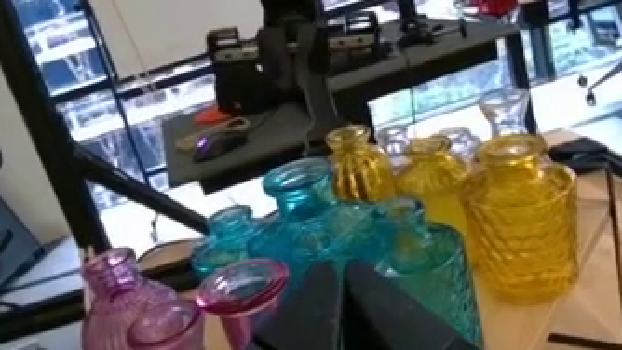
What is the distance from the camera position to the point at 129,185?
0.819 meters

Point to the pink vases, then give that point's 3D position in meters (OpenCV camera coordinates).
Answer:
(170, 321), at (-0.065, 0.067, 0.275)

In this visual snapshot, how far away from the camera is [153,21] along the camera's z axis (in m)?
3.299

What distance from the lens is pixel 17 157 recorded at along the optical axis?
363.6 centimetres

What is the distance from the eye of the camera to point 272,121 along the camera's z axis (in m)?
1.399

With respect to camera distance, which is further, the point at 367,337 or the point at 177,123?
the point at 177,123

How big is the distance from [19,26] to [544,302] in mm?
678

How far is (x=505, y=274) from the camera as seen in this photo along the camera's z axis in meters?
0.404

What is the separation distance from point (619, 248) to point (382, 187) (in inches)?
14.60

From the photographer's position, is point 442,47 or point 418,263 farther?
point 442,47

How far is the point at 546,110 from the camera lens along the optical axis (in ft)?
12.047

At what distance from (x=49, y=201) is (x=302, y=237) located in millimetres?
3858

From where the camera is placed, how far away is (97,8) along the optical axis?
10.695ft

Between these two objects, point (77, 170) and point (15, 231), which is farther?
point (15, 231)

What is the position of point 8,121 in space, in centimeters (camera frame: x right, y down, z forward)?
(-179.9, -31.5, 350.2)

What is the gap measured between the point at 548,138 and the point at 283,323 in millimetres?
1035

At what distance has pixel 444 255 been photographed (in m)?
0.331

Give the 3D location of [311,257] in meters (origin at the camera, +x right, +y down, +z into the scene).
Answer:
(0.000, 0.049, 0.358)
